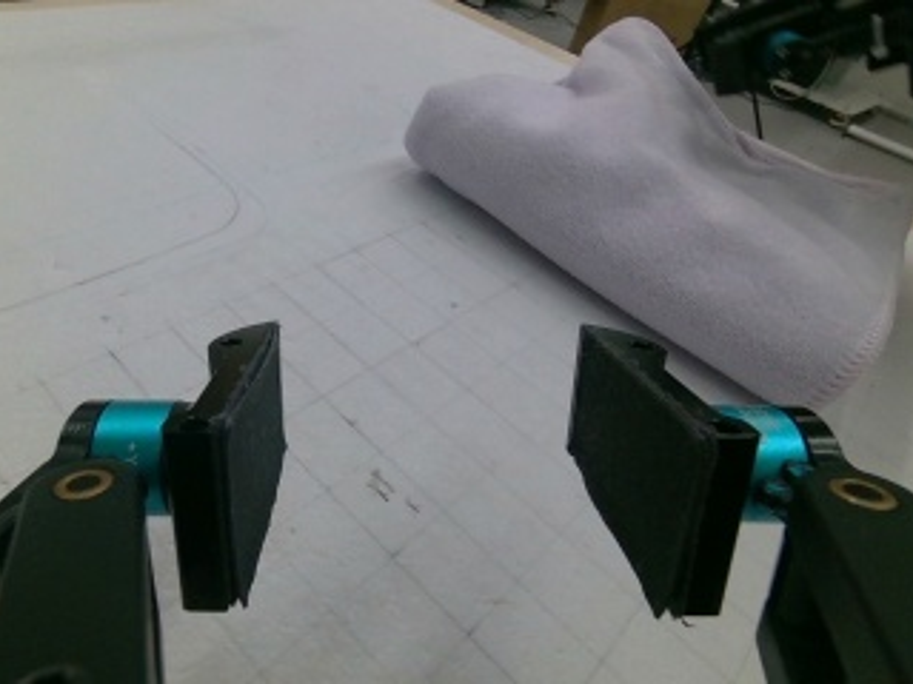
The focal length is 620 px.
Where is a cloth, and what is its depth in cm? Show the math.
Position in the image: (646, 215)
Opposite edges: (511, 75), (886, 335)
Size in pixels = sqrt((886 - 511)^2 + (335 - 75)^2) = 456 px
Physical size ≈ 17.0 cm
Depth = focal length * physical size / size in pixels = 620 * 17.0 / 456 = 23.1 cm
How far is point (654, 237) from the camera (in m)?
0.22
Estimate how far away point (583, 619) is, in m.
0.15
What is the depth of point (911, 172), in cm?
244.1
